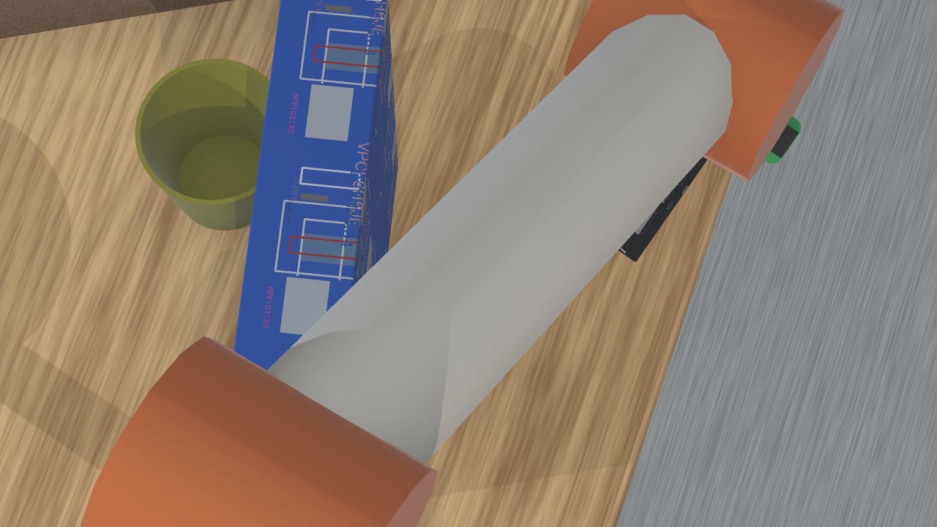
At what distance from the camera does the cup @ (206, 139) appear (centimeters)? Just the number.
159
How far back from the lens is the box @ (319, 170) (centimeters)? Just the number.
129
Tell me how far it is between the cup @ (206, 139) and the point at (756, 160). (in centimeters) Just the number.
59
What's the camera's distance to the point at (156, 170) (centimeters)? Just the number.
152
